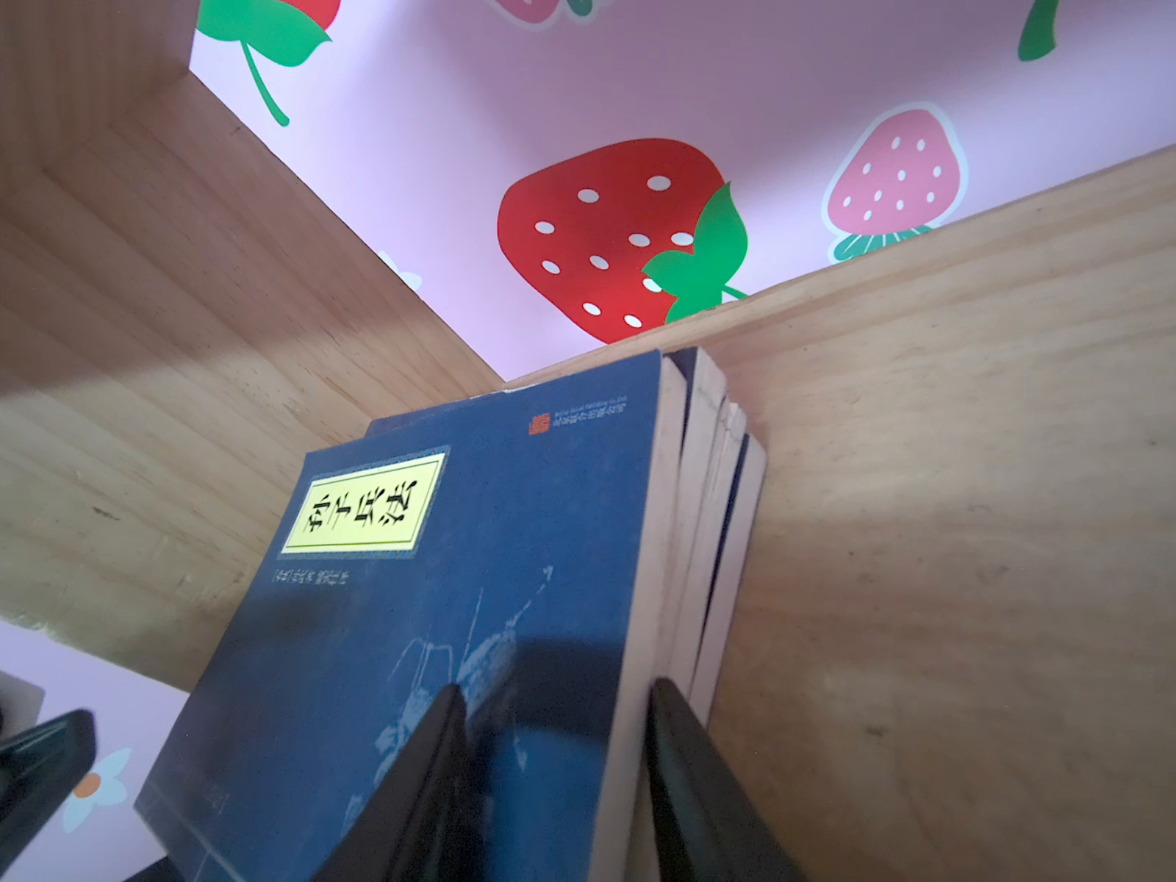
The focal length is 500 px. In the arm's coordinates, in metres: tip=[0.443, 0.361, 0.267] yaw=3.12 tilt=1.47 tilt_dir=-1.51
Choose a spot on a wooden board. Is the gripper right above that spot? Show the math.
Wooden board: pixel (1005, 458)
Spot straight below the gripper: (551, 713)
Error right in the picture: about 0.093 m
Error up in the picture: about 0.031 m
Picture right, in the arm's axes = (cos(yaw), sin(yaw)) = (cos(3.12), sin(3.12)) = (-1.000, 0.022)
Picture up, in the arm's axes = (-sin(yaw), cos(yaw)) = (-0.022, -1.000)
Move = error right * picture right + error up * picture up = 0.093 * (-1.000, 0.022) + 0.031 * (-0.022, -1.000) = (-0.094, -0.029) m
Goal = tip + move = (0.443, 0.361) + (-0.094, -0.029) = (0.349, 0.332) m
Length of the move = sqrt((-0.094)^2 + (-0.029)^2) = 0.098 m
Lined up (within 0.02 m)? 0.098 >= 0.02, so no
